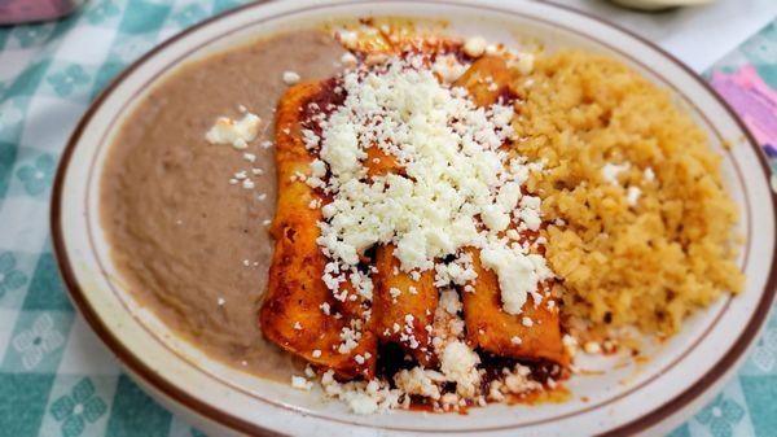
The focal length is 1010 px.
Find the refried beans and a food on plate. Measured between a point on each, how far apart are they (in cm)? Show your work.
Refried beans: pixel (197, 199), depth ≈ 42.2 cm
Food on plate: pixel (418, 212), depth ≈ 39.3 cm
Offset across the image ≈ 9.2 cm
Depth offset = 42.2 − 39.3 = 2.9 cm
Total distance = √(offset across the image² + depth offset²) = √(9.2² + 2.9²) = 9.6 cm
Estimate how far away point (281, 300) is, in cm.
38.6
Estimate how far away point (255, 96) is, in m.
0.462
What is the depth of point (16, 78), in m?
0.505
